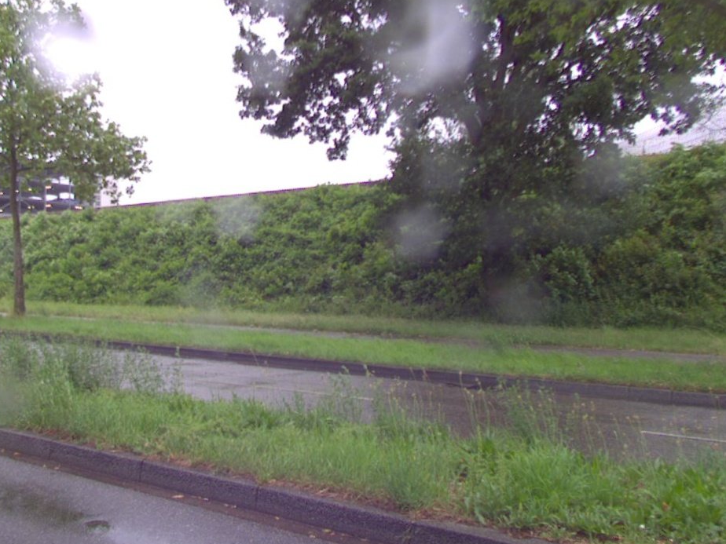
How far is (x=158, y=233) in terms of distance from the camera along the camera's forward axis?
38907 millimetres

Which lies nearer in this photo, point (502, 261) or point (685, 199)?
point (502, 261)

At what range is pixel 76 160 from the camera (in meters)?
21.8

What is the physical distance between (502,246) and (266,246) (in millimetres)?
12809

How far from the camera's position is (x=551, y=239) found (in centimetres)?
2411

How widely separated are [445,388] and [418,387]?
1.37 ft

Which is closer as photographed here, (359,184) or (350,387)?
(350,387)

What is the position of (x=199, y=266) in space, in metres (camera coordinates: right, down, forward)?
(-7.40, -0.22, 35.10)

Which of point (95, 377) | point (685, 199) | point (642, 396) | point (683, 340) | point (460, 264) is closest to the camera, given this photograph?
point (95, 377)

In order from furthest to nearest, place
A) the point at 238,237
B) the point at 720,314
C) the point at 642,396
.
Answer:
the point at 238,237
the point at 720,314
the point at 642,396

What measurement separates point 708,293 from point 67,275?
28624mm

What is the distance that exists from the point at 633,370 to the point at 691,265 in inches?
557

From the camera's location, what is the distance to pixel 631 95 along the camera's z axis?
67.6 ft

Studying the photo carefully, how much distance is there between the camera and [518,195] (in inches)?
972

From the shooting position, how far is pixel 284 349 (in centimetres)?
1492

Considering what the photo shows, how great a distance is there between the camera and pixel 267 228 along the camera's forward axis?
36974 millimetres

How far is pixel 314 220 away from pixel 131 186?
1309cm

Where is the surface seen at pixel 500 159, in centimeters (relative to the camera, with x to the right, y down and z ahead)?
(326, -268, 2017)

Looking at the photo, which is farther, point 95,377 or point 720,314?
point 720,314

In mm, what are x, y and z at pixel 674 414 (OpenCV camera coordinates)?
(3971, 1796, 11310)

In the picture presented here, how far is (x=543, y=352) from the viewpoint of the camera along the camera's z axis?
1569 centimetres

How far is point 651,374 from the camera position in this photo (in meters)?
12.2

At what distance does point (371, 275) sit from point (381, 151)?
135ft
